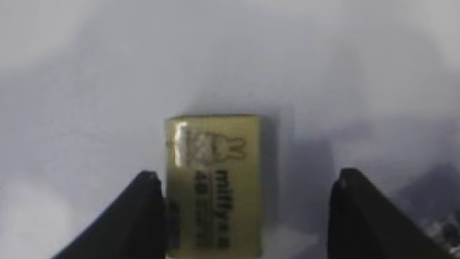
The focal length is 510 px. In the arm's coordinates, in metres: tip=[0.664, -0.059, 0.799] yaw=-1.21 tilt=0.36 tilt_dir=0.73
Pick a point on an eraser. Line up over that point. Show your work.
Eraser: pixel (215, 186)
Where the gripper would land: (242, 184)
Error right in the image ≈ -0.005 m
Error up in the image ≈ 0.002 m
Image right, in the arm's axes = (cos(yaw), sin(yaw)) = (cos(-1.21), sin(-1.21)) = (0.353, -0.936)
Image up, in the arm's axes = (-sin(yaw), cos(yaw)) = (0.936, 0.353)
Move = error right × image right + error up × image up = -0.005 × (0.353, -0.936) + 0.002 × (0.936, 0.353) = (0.000, 0.005) m
Goal = tip + move = (0.664, -0.059) + (0.000, 0.005) = (0.664, -0.054) m
Distance to move = √(0.000² + 0.005²) = 0.005 m
Lined up to begin with (within 0.02 m)? 0.005 < 0.02, so yes
